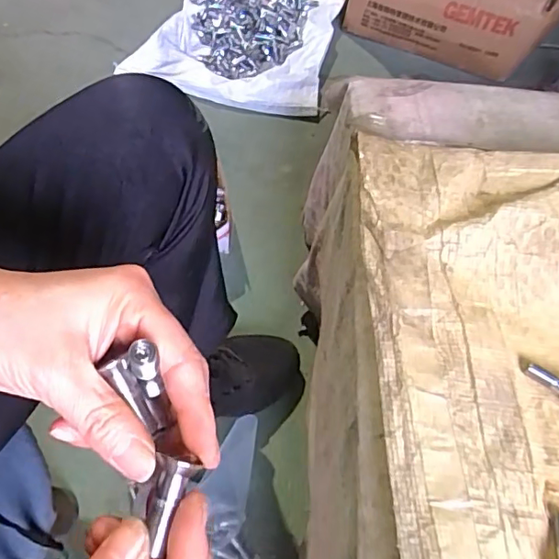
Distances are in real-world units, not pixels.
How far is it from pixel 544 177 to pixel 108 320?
41.0 cm

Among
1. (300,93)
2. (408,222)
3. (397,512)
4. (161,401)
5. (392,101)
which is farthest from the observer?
(300,93)

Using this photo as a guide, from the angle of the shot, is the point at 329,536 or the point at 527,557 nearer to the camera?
the point at 527,557

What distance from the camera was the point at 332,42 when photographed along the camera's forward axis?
1.073 metres

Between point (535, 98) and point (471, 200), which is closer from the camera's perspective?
point (471, 200)

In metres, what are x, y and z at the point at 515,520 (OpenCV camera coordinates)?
(0.140, 0.144, 0.376)

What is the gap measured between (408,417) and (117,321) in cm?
23.9

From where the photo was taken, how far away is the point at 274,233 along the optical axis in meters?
0.846

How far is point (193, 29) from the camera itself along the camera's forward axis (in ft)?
3.503

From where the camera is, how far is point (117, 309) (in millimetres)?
219

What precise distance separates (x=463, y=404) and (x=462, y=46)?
87.0cm

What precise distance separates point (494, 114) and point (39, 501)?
568mm

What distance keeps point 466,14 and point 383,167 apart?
685 mm

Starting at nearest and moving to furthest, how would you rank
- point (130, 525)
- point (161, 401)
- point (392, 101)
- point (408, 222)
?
point (130, 525) < point (161, 401) < point (408, 222) < point (392, 101)

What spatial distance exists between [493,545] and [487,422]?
72mm

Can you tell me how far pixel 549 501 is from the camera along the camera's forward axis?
0.394m

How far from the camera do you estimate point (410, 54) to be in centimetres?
110.9

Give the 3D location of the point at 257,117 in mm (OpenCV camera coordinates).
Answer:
(-41, -298, 962)

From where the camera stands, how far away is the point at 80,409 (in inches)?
8.06

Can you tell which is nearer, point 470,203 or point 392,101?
point 470,203

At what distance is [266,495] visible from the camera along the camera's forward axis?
0.662 metres

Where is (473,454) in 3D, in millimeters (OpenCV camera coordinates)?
(121, 109, 387)

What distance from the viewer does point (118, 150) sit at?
0.356 m
